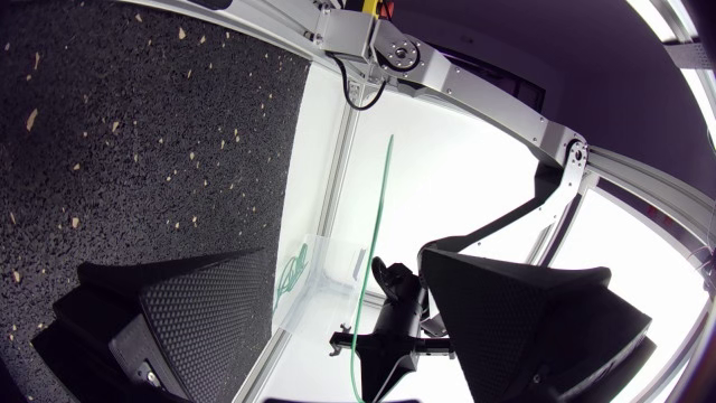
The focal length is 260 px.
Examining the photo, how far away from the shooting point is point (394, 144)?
0.72 m

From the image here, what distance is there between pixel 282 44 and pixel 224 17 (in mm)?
101

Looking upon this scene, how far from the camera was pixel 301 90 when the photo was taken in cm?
32.7

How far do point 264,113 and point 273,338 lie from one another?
61.4cm

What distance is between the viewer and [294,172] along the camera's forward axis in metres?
0.45

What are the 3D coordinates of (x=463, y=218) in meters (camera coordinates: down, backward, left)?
(0.094, -0.739, -0.365)

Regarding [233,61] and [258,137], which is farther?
[258,137]

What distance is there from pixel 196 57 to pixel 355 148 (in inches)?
24.60

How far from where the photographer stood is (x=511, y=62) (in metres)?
2.04

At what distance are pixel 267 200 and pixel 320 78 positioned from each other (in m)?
0.24

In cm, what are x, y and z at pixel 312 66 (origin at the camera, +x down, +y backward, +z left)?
(-19.4, -36.9, 5.6)

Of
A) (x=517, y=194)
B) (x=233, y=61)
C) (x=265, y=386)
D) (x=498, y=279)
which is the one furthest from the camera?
(x=517, y=194)

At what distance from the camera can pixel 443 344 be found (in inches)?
9.22

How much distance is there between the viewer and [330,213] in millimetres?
785

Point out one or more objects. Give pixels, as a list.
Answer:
- transparent bin (335,263)

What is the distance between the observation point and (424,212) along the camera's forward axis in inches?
29.99

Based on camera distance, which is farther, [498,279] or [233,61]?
[233,61]

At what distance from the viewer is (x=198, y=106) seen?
0.515 feet
